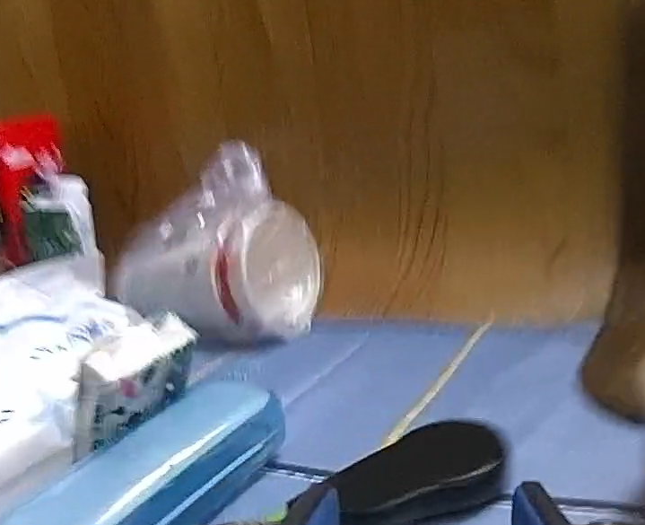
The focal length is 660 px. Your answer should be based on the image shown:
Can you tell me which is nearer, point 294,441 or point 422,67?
point 294,441

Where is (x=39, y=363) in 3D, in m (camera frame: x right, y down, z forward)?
(-0.140, 0.046, 0.305)

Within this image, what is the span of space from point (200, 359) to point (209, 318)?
27mm

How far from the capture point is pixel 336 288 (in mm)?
473

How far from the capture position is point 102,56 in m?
0.54

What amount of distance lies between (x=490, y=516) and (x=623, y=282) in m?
0.21

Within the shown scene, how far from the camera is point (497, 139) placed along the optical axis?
1.383 ft

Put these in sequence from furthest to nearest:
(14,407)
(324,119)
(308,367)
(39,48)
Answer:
(39,48), (324,119), (308,367), (14,407)

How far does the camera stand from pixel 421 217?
0.46 m

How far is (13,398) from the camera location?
0.28 m

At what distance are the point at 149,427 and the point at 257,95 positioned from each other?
0.983 feet

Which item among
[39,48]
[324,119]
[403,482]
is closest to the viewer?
[403,482]

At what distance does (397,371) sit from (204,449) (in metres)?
0.14

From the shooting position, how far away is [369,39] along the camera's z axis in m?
0.44

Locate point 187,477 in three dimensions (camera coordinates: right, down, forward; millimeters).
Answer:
(-52, 79, 238)

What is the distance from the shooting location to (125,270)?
0.49m

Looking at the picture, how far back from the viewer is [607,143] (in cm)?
38.9

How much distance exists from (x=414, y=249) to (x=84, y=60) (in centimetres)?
33.8

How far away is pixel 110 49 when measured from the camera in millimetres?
536

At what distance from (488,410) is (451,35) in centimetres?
24.7

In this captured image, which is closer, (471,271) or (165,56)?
(471,271)

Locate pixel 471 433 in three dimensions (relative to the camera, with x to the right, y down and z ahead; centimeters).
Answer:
(5.6, 6.5, 24.6)

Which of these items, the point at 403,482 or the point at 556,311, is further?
the point at 556,311
